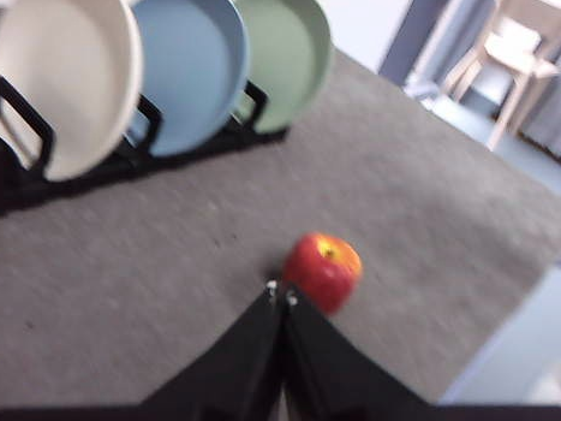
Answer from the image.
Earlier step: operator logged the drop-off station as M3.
In this picture, how far from the camera is the plate located at (65, 67)?
54.0 centimetres.
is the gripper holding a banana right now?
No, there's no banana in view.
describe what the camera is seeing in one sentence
A red and yellow apple sits on a grey-brown surface in front of a dark gripper, with white, blue and green plates standing in a black rack behind it.
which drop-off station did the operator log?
Station M3
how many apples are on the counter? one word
One
Guess how far the apple located at (322, 271) is from the lens.
48.4 centimetres.
Tell me the distance from the viewpoint to point (129, 162).
57.0 centimetres.
